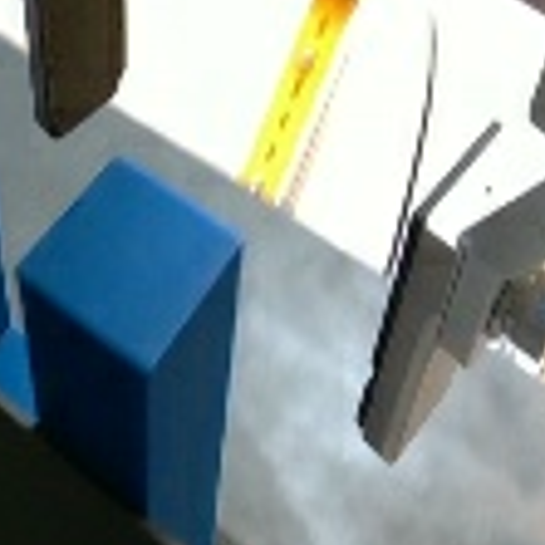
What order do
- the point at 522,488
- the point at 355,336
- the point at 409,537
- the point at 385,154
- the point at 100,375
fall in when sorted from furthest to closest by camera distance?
the point at 385,154 → the point at 355,336 → the point at 522,488 → the point at 409,537 → the point at 100,375

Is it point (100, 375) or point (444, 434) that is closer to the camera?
point (100, 375)

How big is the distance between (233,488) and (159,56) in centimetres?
127.7

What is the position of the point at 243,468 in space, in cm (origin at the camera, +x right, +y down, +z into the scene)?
(-1.6, 7.7, 39.9)

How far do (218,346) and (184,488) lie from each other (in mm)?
27

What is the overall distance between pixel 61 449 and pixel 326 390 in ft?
0.984

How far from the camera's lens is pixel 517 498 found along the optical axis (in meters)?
0.422

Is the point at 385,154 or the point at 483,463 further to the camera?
the point at 385,154

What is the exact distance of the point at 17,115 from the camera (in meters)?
0.537

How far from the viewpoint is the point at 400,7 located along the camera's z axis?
1.358m

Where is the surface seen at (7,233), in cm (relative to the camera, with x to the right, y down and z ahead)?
(-16.6, -1.9, 46.9)

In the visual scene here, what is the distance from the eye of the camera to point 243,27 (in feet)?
5.000

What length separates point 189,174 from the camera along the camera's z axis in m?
0.532

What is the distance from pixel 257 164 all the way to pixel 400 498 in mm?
247

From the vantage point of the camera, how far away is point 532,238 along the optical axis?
99mm

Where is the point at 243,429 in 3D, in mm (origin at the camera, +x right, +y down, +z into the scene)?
(-16, 64, 413)

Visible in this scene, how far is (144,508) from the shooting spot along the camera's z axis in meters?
0.146

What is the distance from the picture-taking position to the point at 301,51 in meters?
0.593

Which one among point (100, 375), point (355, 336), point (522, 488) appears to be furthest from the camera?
point (355, 336)

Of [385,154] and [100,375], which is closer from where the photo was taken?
[100,375]

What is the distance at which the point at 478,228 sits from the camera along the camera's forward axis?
10.2 cm

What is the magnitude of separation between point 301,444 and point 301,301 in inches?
3.36

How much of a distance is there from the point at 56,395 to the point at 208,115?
1425mm
